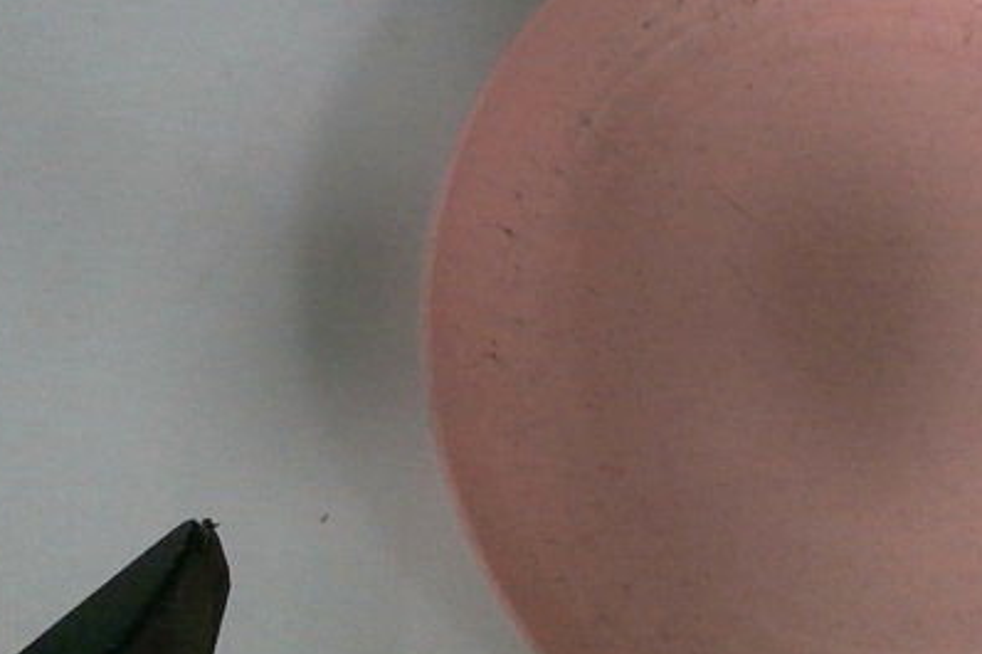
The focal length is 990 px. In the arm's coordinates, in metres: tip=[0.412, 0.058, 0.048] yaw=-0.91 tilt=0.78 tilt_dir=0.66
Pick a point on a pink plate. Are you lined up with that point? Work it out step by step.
Pink plate: at (862, 359)
Where the gripper would land if it went straight down: (542, 554)
Error right in the picture ≈ 0.075 m
Error up in the picture ≈ 0.047 m
Picture right, in the arm's axes = (cos(yaw), sin(yaw)) = (cos(-0.91), sin(-0.91)) = (0.614, -0.790)
Picture up, in the arm's axes = (-sin(yaw), cos(yaw)) = (0.790, 0.614)
Move = error right * picture right + error up * picture up = 0.075 * (0.614, -0.790) + 0.047 * (0.790, 0.614) = (0.083, -0.030) m
Goal = tip + move = (0.412, 0.058) + (0.083, -0.030) = (0.495, 0.028) m
Distance to move = sqrt(0.083^2 + (-0.030)^2) = 0.088 m
Lined up (within 0.02 m)? 0.088 >= 0.02, so no
